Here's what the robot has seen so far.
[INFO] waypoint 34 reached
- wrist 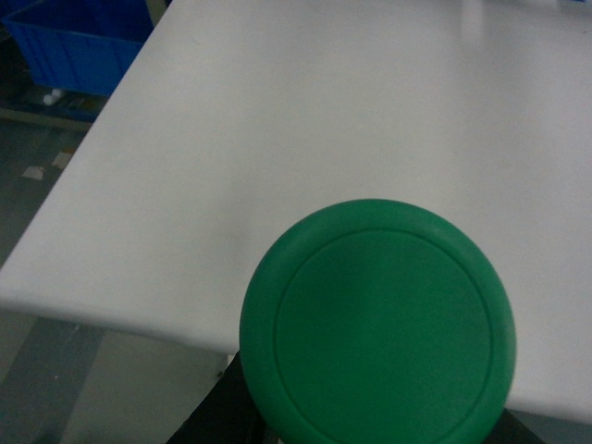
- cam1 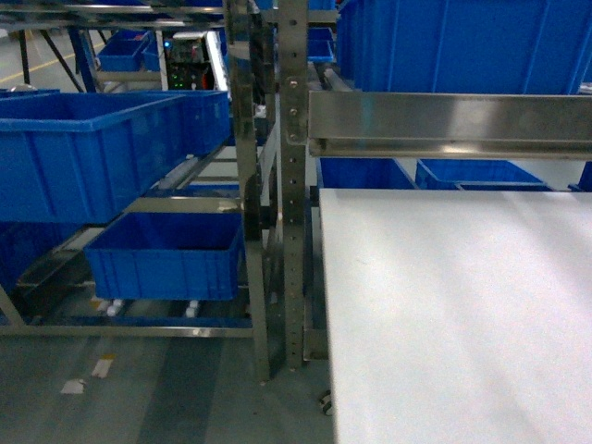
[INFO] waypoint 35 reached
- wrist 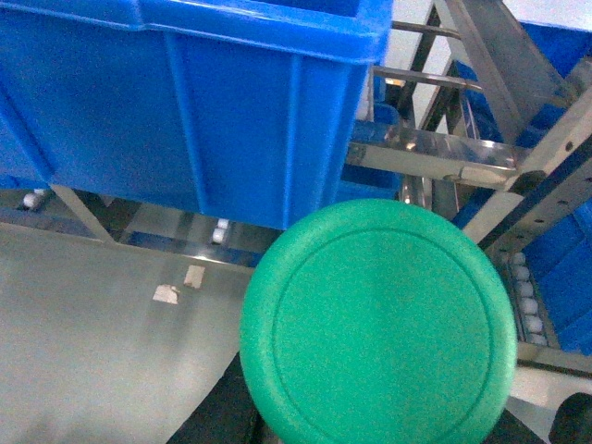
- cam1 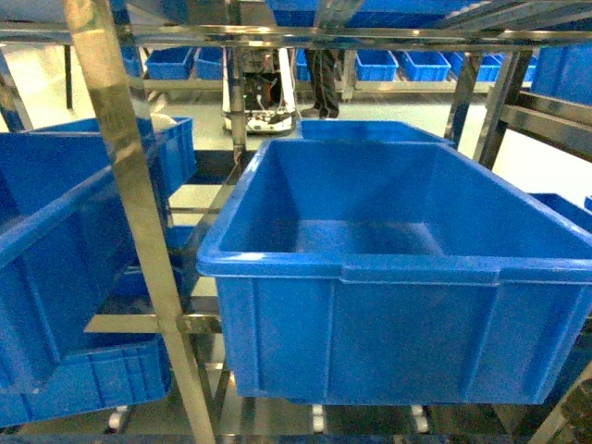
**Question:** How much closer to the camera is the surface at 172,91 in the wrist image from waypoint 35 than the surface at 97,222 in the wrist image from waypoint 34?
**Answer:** 0.056 metres

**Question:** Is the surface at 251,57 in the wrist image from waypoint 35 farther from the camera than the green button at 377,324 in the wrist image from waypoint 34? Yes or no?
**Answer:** Yes

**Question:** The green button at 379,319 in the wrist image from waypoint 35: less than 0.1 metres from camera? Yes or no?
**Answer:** Yes

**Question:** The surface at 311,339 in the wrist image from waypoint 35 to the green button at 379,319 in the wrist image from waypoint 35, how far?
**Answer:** Roughly 0.013 metres

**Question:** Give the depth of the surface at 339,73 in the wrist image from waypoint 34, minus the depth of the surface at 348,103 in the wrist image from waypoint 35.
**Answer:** 0.153 metres

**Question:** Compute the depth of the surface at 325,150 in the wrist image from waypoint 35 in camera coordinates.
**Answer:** Roughly 0.234 metres

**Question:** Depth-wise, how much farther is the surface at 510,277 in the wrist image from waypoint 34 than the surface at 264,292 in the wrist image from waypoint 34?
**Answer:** Roughly 0.206 metres

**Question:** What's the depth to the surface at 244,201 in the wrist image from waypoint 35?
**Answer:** Roughly 0.283 metres

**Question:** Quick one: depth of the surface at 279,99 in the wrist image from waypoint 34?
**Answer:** Roughly 0.346 metres

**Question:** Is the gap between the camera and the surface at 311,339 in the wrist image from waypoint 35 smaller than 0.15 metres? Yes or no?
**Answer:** Yes

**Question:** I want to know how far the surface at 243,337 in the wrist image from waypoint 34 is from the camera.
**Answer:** Roughly 0.066 metres

